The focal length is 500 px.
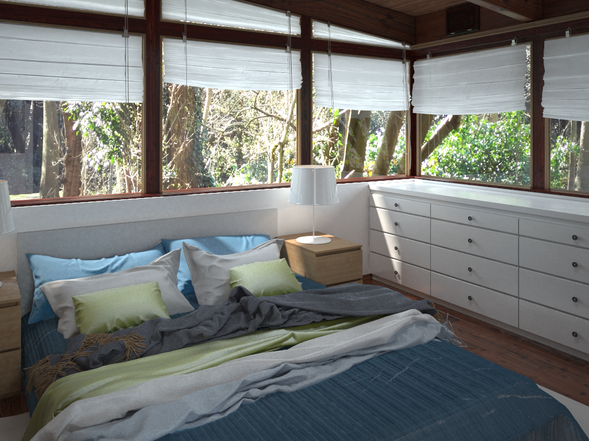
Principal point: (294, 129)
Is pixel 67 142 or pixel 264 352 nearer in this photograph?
pixel 264 352

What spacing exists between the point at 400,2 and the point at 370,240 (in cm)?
228

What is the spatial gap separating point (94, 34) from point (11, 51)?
54cm

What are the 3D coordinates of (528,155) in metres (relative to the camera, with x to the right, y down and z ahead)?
(1.90, 0.21, 4.09)

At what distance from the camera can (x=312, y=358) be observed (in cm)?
223

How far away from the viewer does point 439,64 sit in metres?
4.77

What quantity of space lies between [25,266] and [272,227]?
5.83 ft

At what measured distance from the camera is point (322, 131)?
4.57 meters

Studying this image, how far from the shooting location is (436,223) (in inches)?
157

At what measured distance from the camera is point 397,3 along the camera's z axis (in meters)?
4.85

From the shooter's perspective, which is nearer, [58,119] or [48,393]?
[48,393]

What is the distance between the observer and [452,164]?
15.6 feet

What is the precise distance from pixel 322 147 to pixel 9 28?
2.61 meters

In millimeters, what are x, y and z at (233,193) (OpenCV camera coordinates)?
(-482, 506, 3951)

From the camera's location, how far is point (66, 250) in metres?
3.28

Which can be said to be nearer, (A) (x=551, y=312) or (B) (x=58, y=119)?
(A) (x=551, y=312)

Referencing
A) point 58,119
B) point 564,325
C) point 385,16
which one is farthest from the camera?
point 385,16

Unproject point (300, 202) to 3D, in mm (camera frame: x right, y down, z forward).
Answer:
(46, 558, 3809)

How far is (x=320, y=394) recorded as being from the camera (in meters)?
2.07

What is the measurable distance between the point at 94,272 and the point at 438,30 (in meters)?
3.75

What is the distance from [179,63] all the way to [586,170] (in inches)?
123

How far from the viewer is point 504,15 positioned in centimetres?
434

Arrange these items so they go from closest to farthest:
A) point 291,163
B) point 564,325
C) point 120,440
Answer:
point 120,440 → point 564,325 → point 291,163
